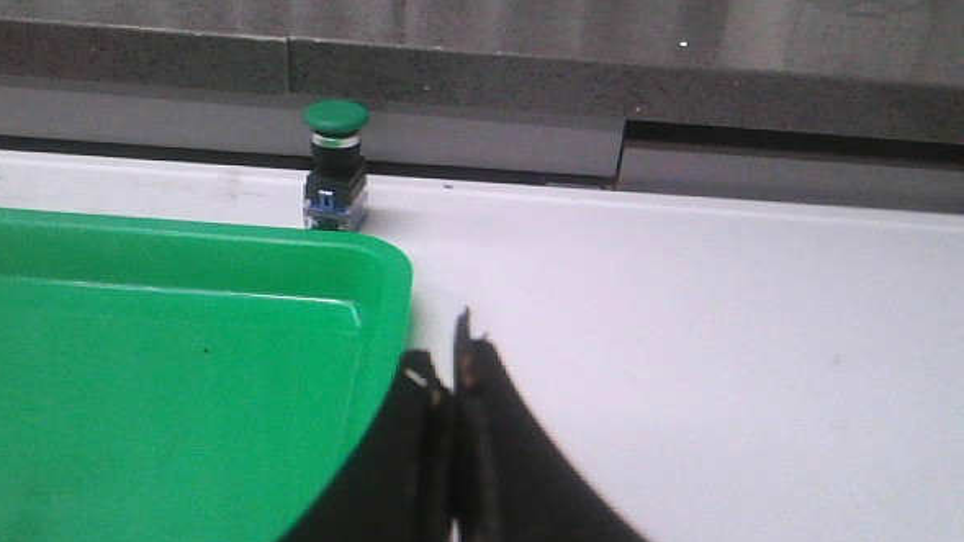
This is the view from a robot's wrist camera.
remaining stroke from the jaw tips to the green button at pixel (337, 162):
34.1 cm
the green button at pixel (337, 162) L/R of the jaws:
Left
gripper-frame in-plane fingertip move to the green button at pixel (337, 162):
Left 6.2 cm and down 7.8 cm
